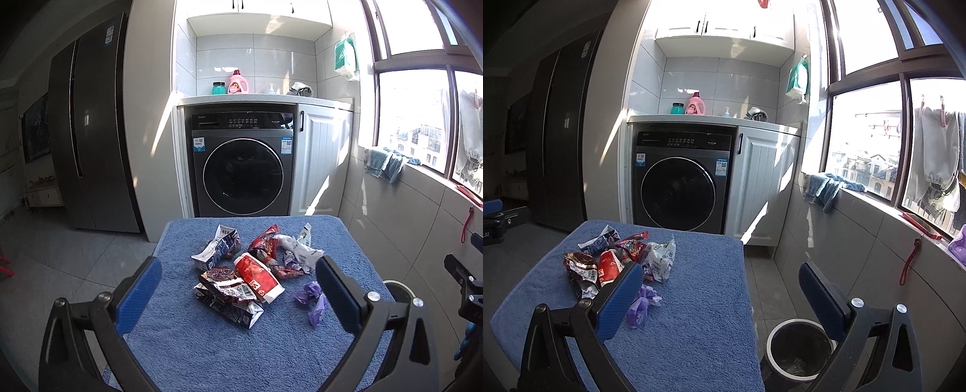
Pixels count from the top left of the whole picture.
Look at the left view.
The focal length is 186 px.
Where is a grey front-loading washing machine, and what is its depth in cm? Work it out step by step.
Position in the image: (242, 163)
Edge pixels: (193, 165), (293, 163)
Apparent size = √((293 - 193)² + (165 - 163)²) = 100 px
True size ≈ 60.8 cm
Distance = focal length · true size / apparent size = 186 · 60.8 / 100 = 113.1 cm
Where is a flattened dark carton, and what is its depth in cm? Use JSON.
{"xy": [230, 307], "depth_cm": 29.8}
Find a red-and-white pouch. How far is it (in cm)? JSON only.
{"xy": [258, 278], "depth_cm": 34.7}
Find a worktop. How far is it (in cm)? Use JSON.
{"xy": [196, 356], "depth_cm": 22.4}
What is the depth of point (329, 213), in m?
1.29
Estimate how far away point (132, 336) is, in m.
0.24
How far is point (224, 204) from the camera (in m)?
1.18
